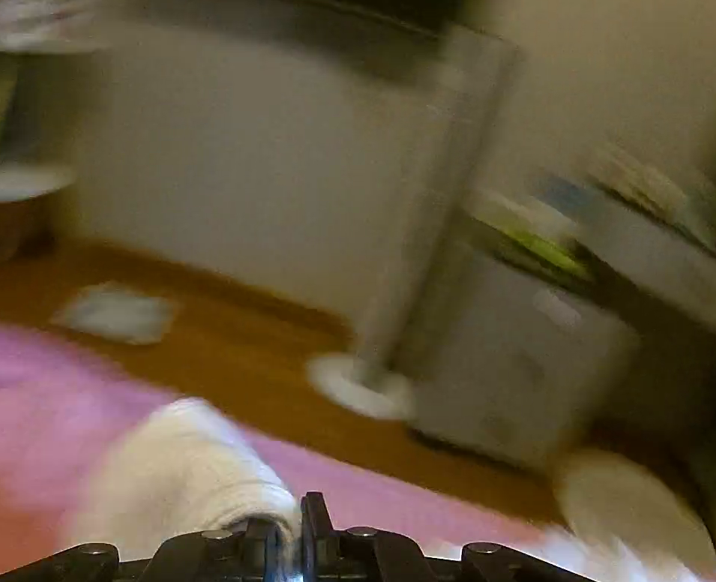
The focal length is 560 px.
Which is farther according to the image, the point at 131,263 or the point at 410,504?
the point at 131,263

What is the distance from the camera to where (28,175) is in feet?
4.693

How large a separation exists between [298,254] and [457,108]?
67.7 centimetres

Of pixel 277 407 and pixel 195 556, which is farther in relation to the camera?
pixel 277 407

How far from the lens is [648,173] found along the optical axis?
139.3 centimetres

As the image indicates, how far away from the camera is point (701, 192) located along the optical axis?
1.337 m

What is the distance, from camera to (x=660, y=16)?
1.287 m

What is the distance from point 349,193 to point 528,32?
2.275 ft

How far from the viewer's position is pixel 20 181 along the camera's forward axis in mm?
1382

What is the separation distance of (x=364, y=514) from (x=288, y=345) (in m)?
1.260

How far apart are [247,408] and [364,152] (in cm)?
78.0

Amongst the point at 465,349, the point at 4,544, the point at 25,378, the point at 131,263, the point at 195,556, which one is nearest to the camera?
the point at 195,556

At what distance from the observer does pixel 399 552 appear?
9.2 centimetres

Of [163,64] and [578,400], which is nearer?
[578,400]

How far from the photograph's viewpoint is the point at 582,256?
1.388 metres

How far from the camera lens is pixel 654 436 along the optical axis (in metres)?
1.770

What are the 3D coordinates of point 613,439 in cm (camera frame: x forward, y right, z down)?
(174.2, 89.6, 47.6)

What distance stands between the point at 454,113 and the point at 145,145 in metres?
0.913

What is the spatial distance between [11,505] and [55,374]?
138mm

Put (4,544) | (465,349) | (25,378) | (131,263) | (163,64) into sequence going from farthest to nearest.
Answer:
(131,263) → (163,64) → (465,349) → (25,378) → (4,544)

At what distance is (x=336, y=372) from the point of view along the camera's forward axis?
1.540m

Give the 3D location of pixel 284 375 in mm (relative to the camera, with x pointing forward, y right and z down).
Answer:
(1475, -196, 224)

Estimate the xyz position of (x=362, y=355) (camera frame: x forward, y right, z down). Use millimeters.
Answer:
(1482, 12, 171)
